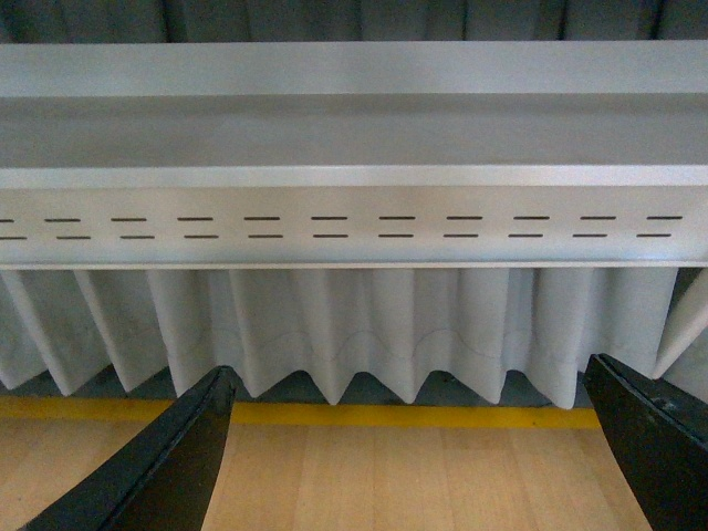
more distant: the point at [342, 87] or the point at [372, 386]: the point at [372, 386]
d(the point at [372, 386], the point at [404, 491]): 20.1 cm
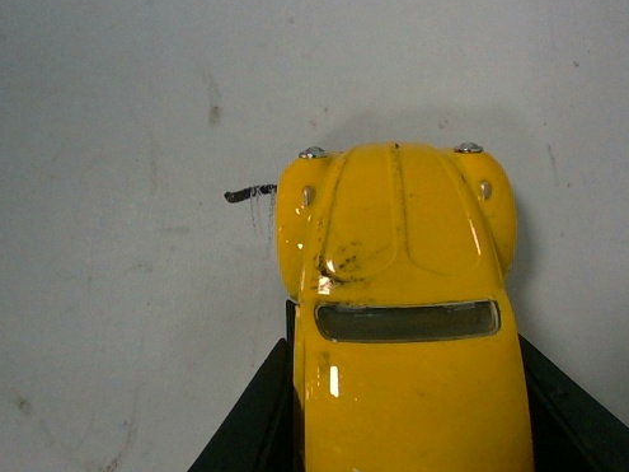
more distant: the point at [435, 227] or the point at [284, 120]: the point at [284, 120]
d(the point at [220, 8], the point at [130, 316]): 8.2 cm
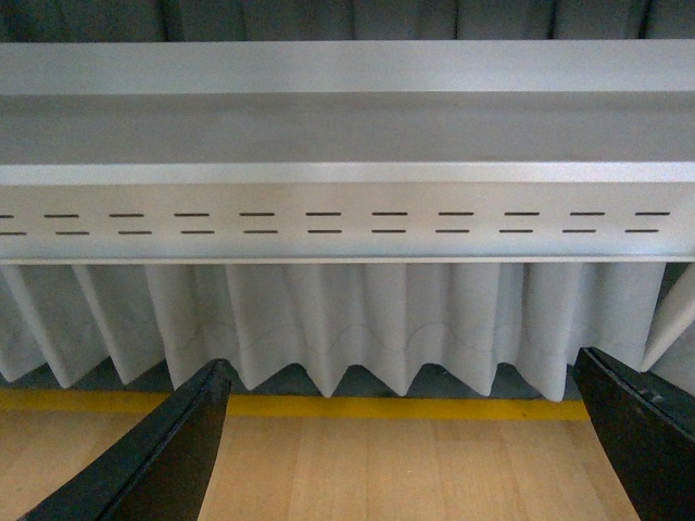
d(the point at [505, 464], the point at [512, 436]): 5.5 cm
